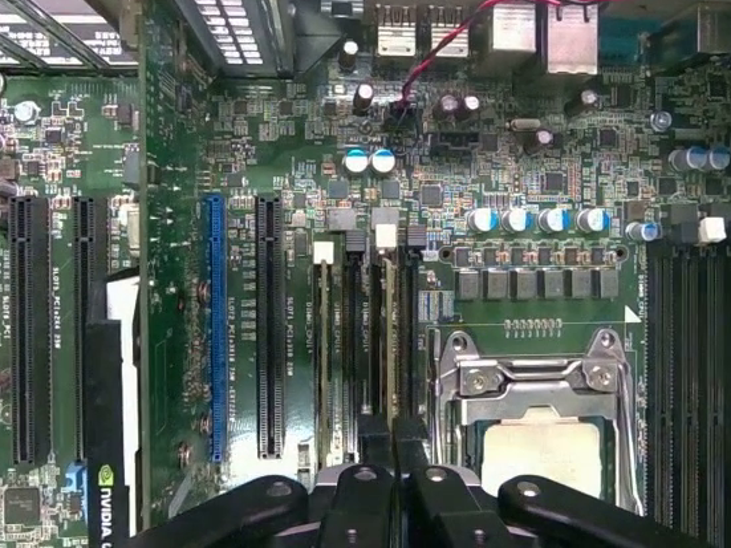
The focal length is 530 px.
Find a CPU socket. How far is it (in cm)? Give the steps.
Position in the image: (539, 441)
Opposite edges: (434, 423), (633, 421)
Size in pixels = sqrt((633 - 434)^2 + (423 - 421)^2) = 199 px
Physical size: about 7.3 cm
Depth = focal length * physical size / size in pixels = 530 * 7.3 / 199 = 19.4 cm
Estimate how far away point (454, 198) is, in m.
0.19
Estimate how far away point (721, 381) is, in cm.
19.6
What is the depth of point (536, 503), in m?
0.10
